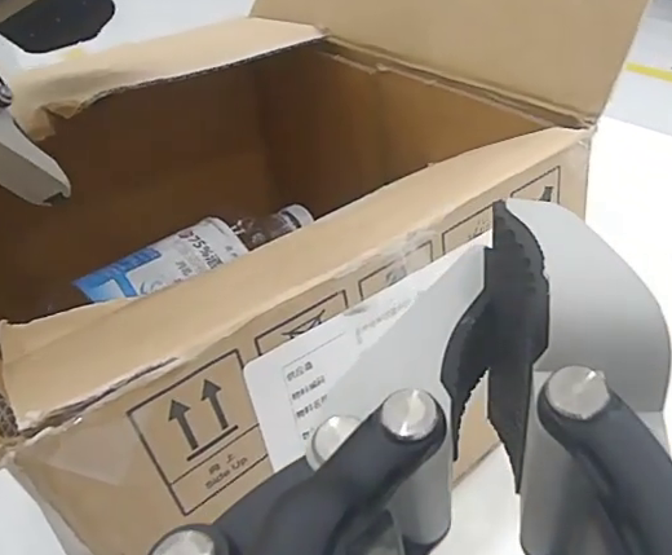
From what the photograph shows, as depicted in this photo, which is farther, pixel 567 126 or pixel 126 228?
pixel 126 228

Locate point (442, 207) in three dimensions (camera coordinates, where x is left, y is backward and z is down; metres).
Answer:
(-0.033, -0.209, -0.023)

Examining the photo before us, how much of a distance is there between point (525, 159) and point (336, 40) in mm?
186

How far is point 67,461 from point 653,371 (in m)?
0.15

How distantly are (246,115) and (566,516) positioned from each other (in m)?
0.39

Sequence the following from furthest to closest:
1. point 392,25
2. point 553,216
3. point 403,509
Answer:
point 392,25 → point 553,216 → point 403,509

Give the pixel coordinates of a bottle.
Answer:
(195, 251)

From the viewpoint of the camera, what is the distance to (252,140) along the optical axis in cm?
43.9

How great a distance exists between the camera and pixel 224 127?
42.3 cm

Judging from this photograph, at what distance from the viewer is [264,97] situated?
43.1 centimetres

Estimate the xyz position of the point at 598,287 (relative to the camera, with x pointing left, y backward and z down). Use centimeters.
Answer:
(-4.0, -9.2, 0.2)

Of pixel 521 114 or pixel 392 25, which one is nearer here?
pixel 521 114

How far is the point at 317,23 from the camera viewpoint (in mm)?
387

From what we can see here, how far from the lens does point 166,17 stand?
3554 millimetres

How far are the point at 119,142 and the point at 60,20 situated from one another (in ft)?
0.22

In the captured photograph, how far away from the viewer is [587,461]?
0.238 feet

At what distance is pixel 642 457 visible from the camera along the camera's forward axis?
7.0 centimetres

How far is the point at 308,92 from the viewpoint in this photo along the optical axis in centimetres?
40.6
